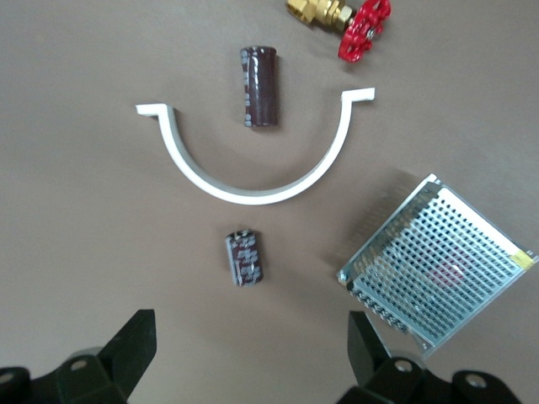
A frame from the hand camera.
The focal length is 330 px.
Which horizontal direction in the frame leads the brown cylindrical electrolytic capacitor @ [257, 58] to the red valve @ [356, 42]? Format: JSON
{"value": "right"}
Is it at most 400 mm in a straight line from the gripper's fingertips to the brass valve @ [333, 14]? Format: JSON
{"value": true}
